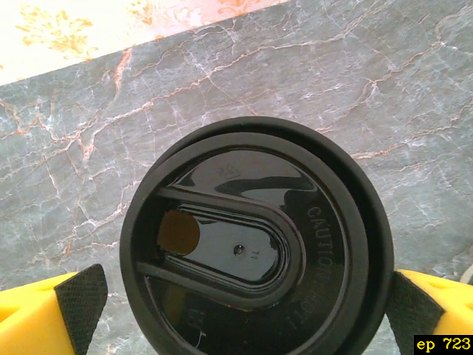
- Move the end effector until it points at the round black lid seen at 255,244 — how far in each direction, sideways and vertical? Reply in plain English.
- Just 5 mm right and 9 mm up.
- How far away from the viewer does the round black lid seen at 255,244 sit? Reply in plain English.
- That's 96 mm.
